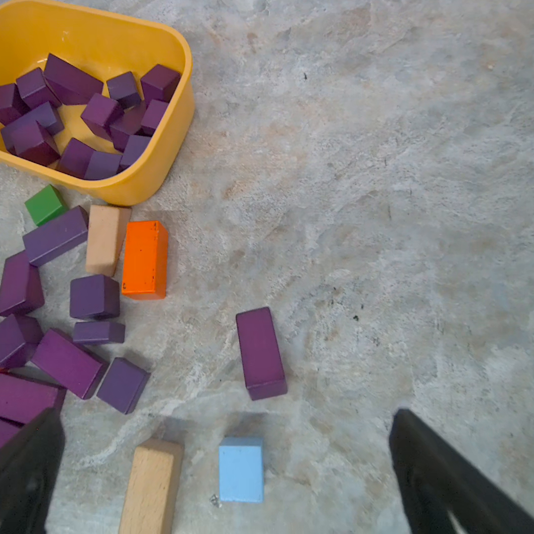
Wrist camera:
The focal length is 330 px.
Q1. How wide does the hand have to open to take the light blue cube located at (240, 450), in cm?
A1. about 3.2 cm

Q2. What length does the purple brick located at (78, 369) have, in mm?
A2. about 63 mm

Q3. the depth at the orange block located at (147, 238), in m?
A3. about 0.299 m

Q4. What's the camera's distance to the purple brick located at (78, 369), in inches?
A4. about 11.4 in

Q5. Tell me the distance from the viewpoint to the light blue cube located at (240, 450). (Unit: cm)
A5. about 24.3 cm

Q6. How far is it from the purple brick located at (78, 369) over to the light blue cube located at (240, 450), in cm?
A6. about 15.1 cm

